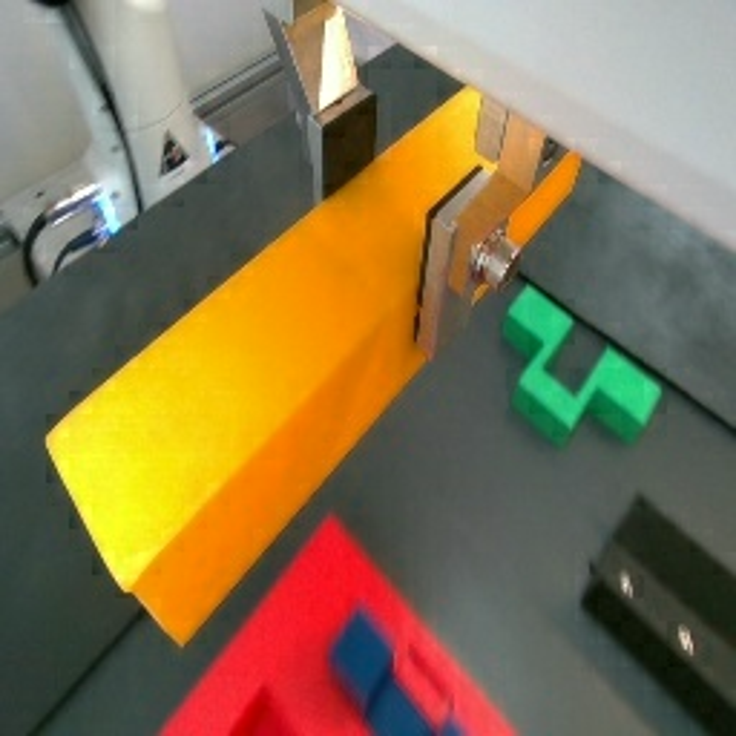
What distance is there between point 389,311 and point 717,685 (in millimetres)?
351

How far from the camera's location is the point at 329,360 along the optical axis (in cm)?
12.2

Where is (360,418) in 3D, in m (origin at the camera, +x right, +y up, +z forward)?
(0.000, -0.011, 0.146)

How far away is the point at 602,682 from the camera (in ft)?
1.17

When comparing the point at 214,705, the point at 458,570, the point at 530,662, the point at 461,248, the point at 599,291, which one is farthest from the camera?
the point at 599,291

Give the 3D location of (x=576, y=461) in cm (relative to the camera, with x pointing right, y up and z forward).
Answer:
(21.9, -6.8, 45.2)

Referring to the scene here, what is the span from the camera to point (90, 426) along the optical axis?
0.359 feet

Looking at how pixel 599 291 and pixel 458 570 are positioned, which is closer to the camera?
pixel 458 570

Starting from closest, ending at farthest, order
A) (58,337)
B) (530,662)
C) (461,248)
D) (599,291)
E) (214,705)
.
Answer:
1. (461,248)
2. (214,705)
3. (58,337)
4. (530,662)
5. (599,291)

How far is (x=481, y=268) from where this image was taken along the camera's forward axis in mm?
120

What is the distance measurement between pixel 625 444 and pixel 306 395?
0.45 m

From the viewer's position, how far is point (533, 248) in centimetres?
56.8

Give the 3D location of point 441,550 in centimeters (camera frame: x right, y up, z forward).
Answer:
(7.5, -12.2, 40.9)

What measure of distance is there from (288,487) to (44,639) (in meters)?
0.33

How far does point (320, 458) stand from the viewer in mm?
136

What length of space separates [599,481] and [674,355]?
15.2 cm

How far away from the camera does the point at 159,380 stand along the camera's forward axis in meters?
0.12

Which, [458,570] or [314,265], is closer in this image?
[314,265]

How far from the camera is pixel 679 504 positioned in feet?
1.41

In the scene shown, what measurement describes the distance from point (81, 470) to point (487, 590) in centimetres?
36.0

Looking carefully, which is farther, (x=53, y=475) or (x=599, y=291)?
(x=599, y=291)

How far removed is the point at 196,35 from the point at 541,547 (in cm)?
81.2

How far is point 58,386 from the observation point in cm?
34.3
